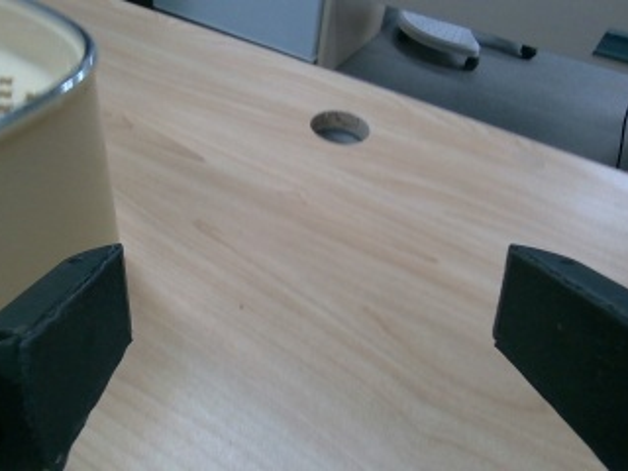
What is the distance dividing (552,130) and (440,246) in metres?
1.53

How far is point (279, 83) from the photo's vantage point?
39.7 cm

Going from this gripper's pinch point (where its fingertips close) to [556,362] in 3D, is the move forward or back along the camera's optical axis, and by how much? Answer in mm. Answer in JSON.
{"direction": "back", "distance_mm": 31}

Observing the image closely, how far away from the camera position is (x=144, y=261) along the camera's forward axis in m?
0.24

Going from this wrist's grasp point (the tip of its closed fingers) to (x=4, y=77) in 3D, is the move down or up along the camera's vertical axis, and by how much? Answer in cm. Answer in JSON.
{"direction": "up", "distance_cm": 7.3}

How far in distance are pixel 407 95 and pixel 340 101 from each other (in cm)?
133.2

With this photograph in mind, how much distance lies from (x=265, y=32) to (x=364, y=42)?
1.592 feet

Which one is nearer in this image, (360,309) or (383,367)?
(383,367)

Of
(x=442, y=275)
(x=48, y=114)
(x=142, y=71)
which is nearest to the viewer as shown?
(x=48, y=114)

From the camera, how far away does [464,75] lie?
5.819 feet

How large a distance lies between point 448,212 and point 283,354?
0.523ft

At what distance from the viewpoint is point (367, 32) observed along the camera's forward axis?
183.7cm

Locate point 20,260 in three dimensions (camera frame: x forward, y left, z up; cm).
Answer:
(13.6, 10.0, -0.8)

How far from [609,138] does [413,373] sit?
1.72m

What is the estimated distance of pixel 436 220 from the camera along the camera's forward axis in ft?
0.98

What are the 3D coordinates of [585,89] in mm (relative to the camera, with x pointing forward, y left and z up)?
(1810, -1087, 589)

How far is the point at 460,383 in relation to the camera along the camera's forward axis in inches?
8.60

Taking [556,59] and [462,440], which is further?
[556,59]

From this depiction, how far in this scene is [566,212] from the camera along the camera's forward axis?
0.32 metres

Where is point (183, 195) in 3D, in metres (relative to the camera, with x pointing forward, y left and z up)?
(0.281, 0.088, 0.027)

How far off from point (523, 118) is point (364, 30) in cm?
72.4

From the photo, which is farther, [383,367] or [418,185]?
[418,185]

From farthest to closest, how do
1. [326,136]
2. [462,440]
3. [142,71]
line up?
[142,71] → [326,136] → [462,440]

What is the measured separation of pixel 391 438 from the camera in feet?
0.64

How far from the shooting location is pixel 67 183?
14.1 centimetres

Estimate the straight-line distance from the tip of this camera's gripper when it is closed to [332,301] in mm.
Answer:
132

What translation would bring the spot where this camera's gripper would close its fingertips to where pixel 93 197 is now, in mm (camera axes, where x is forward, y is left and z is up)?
(48, 86, 22)
